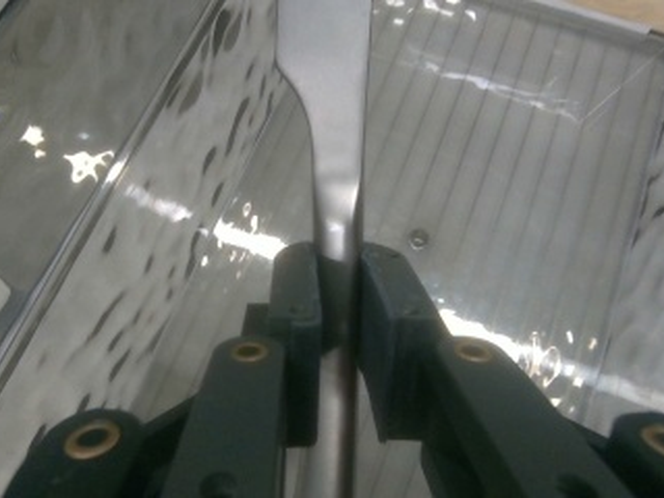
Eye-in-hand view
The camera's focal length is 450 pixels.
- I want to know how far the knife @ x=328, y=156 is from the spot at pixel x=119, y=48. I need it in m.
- 0.116 meters
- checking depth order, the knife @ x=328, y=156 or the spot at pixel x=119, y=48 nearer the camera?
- the knife @ x=328, y=156
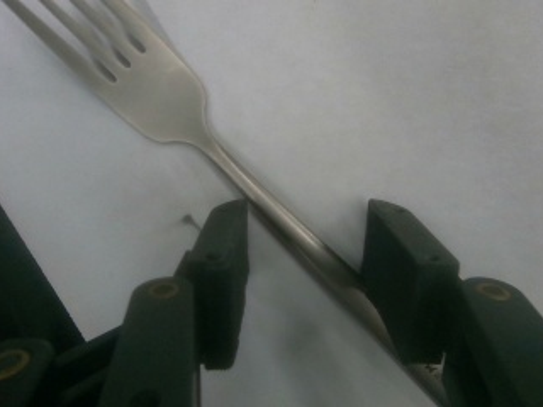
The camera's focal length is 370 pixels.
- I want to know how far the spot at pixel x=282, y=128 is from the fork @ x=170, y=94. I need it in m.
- 0.035 meters
